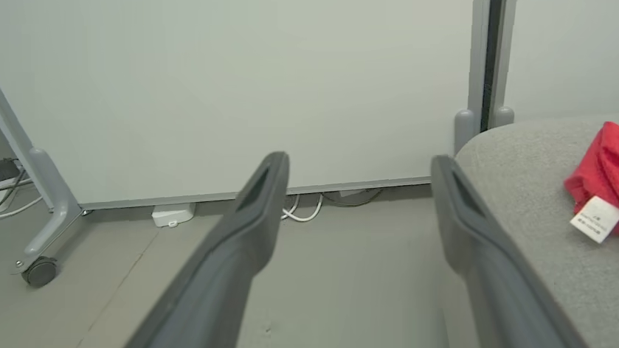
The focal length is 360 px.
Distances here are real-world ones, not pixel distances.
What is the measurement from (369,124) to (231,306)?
69.4cm

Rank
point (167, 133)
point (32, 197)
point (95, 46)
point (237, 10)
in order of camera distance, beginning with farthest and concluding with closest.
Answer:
point (32, 197), point (167, 133), point (95, 46), point (237, 10)

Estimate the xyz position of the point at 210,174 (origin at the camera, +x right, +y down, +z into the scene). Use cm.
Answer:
(-22.4, -0.1, 86.8)

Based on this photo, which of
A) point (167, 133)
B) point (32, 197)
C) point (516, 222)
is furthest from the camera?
point (32, 197)

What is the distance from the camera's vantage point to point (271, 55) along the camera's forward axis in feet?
2.24

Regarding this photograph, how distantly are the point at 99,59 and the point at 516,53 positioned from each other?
797mm

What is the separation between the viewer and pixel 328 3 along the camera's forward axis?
614mm

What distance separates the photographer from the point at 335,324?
644mm

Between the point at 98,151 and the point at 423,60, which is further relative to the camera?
the point at 98,151

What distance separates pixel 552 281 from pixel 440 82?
0.50 m

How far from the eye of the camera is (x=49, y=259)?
0.87 metres

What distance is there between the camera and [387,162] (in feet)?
2.60

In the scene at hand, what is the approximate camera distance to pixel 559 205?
0.29m

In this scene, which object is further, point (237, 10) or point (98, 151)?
point (98, 151)

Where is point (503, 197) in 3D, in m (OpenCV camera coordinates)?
(0.191, 0.024, 0.337)

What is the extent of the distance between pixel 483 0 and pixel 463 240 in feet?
2.12

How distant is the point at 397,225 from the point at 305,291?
0.807 ft

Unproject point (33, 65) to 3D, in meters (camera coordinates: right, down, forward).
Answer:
(-0.541, -0.214, 0.758)

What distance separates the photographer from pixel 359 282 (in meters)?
0.70

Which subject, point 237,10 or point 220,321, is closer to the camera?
point 220,321

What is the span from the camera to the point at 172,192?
913 mm

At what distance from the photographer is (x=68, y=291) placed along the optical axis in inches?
32.82

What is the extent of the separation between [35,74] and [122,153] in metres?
0.22
